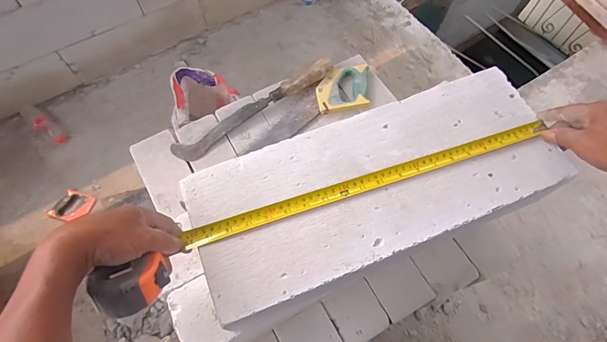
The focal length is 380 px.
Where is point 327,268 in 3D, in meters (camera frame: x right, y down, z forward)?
(0.029, 0.115, 0.444)

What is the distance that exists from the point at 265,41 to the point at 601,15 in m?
1.577

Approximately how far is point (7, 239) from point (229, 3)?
4.197 feet

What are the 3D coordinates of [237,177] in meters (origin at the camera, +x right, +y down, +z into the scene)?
(-0.087, 0.008, 0.496)

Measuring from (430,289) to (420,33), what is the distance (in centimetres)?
140.2

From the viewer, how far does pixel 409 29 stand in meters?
1.798

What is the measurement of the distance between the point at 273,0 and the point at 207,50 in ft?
1.312

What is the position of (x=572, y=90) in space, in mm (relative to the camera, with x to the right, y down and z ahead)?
(1181, -352, 1653)

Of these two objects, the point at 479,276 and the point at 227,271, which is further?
the point at 479,276

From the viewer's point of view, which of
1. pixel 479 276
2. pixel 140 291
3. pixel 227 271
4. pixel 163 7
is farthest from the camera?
pixel 163 7

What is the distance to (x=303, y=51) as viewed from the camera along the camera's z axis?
1.674m

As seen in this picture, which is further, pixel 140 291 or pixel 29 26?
pixel 29 26

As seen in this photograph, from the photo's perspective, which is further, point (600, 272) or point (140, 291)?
point (600, 272)

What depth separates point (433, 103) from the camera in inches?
21.64

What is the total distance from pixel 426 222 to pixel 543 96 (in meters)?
1.541

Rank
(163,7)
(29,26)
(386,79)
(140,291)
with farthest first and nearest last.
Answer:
(386,79)
(163,7)
(29,26)
(140,291)

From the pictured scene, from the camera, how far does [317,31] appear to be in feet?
5.929

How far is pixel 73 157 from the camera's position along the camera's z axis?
150.5 centimetres

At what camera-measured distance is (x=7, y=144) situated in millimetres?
1475

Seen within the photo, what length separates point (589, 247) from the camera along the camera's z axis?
53.53 inches

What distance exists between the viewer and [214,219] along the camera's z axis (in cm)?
46.9

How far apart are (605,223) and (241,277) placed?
1519 mm

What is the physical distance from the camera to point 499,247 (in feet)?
2.508
